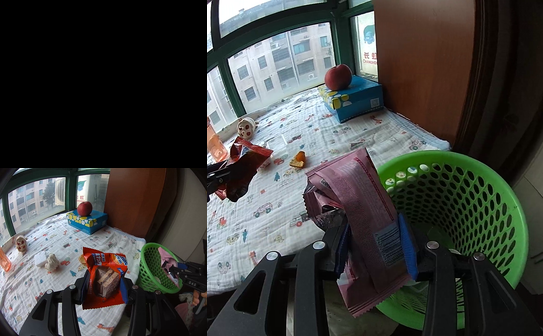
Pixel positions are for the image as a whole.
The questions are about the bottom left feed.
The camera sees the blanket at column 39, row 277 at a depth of 21 centimetres.
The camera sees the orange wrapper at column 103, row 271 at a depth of 11 centimetres.
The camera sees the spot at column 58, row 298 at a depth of 6 centimetres.
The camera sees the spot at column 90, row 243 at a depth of 38 centimetres.
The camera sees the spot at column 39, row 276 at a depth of 22 centimetres.
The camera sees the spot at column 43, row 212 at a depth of 48 centimetres.
